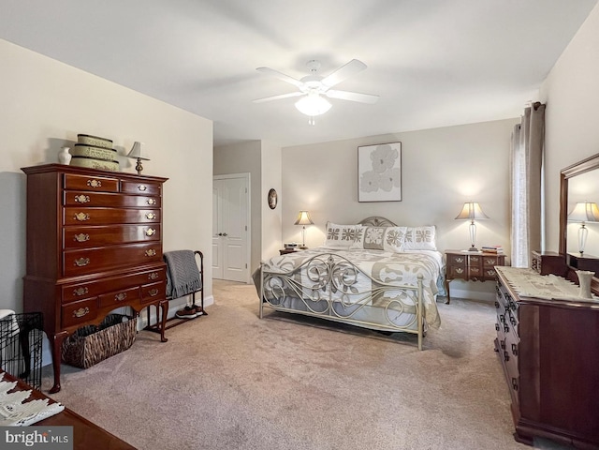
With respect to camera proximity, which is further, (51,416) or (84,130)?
(84,130)

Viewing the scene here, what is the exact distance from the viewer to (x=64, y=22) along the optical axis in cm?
223

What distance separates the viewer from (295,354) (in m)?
2.85

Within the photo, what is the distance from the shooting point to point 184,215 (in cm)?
405

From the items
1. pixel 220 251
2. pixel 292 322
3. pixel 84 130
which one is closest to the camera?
pixel 84 130

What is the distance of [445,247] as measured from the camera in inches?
191

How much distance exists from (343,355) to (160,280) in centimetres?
192

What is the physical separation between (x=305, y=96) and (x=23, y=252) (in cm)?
276

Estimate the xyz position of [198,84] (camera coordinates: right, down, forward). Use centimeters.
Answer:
(-105, -146, 325)

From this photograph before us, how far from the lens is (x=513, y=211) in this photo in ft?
13.0

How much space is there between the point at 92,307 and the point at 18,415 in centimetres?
154

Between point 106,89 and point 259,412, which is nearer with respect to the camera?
point 259,412

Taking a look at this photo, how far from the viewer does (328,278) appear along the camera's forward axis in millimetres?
3408

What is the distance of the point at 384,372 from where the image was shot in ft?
8.25

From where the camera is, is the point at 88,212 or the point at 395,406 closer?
the point at 395,406

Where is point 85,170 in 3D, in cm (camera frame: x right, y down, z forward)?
(-170, -43, 247)

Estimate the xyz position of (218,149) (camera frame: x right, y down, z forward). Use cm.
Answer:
(-158, -147, 609)

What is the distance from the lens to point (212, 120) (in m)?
4.47

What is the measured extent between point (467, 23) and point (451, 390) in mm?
2637

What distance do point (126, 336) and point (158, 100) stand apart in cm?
263

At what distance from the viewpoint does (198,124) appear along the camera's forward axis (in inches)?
169

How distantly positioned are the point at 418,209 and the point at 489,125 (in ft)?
5.07

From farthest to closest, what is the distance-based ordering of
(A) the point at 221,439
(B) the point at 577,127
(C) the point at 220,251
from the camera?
(C) the point at 220,251
(B) the point at 577,127
(A) the point at 221,439
